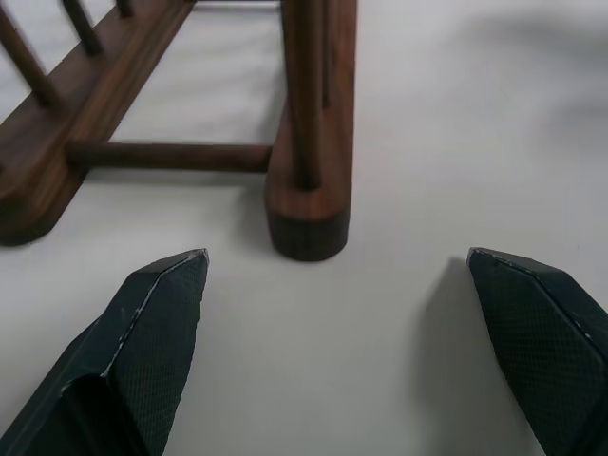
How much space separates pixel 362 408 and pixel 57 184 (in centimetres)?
11.6

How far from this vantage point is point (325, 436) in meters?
0.081

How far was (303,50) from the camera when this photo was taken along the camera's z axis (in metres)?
0.070

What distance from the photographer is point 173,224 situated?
11.6 cm

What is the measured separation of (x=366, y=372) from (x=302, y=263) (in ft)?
0.112

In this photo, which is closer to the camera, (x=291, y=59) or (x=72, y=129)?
(x=291, y=59)

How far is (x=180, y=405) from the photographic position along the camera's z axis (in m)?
0.082

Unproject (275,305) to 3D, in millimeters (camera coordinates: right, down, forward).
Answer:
(-8, 20, 99)

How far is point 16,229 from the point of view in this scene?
0.112m

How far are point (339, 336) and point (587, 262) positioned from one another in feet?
0.241

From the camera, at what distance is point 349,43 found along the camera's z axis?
14.8 cm

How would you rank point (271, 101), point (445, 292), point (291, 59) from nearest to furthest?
point (291, 59)
point (445, 292)
point (271, 101)

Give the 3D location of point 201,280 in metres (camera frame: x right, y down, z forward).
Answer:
(-0.027, 0.013, 0.099)

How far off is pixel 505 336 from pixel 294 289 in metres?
0.052

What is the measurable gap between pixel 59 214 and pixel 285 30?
0.099 m

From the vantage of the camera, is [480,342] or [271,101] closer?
[480,342]

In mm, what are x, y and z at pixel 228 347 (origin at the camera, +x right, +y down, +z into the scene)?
(-19, 29, 92)

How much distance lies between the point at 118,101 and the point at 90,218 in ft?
0.200

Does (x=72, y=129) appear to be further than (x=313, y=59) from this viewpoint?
Yes

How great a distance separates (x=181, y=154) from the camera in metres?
0.122

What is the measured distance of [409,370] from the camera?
0.295 feet

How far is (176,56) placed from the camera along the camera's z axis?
19.1cm

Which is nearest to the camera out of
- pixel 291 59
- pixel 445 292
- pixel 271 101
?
pixel 291 59
